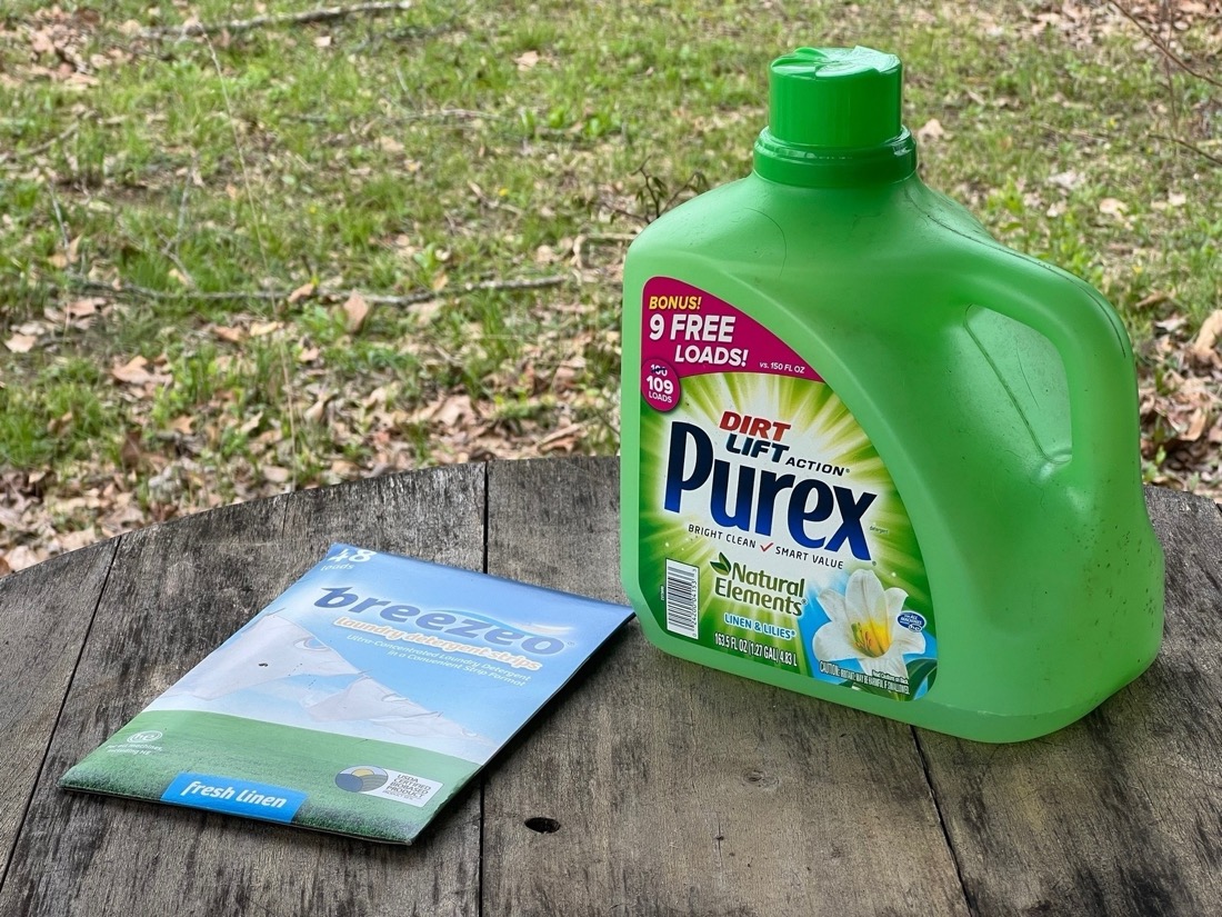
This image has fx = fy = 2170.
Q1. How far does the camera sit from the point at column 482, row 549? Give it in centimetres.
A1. 116 centimeters.

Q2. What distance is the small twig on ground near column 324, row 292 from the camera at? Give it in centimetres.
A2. 255 centimeters.

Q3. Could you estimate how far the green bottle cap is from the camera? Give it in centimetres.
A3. 95 centimeters.

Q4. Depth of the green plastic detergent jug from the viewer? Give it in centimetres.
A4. 96 centimeters.

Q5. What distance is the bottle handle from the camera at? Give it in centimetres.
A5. 94 centimeters.

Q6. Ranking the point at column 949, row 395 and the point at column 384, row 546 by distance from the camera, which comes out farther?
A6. The point at column 384, row 546.

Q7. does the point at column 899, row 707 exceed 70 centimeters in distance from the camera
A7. Yep.

